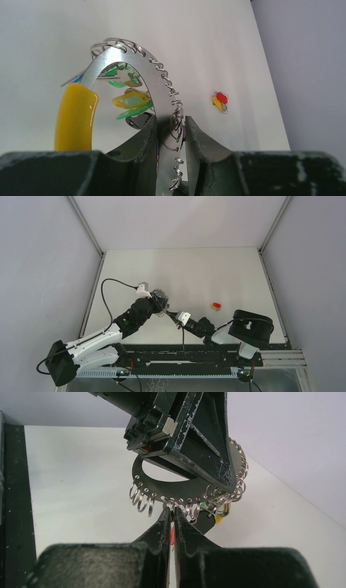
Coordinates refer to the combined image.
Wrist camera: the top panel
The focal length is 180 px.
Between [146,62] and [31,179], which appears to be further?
[146,62]

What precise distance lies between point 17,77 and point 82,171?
27.2 cm

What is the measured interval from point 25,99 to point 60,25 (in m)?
0.124

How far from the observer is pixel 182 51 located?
0.422m

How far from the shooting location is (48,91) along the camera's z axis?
242 millimetres

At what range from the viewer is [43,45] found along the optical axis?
252 millimetres

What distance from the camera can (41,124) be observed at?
229 mm

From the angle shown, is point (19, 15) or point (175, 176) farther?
point (19, 15)

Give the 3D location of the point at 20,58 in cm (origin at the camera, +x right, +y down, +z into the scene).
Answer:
(-20.5, -5.4, 23.2)

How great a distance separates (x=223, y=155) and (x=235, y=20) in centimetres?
66.0

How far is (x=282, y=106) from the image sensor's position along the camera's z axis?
709 mm

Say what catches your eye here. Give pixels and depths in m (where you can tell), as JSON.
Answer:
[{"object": "keyring", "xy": [132, 57]}, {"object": "yellow sleeve", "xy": [75, 118], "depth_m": 0.126}]

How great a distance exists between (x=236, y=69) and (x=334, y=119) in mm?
383

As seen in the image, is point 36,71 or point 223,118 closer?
point 36,71

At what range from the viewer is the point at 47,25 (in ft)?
0.855

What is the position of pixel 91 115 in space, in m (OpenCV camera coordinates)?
(-0.063, 0.012, 0.134)

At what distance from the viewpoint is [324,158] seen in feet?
0.108

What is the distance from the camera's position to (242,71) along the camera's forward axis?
567 millimetres
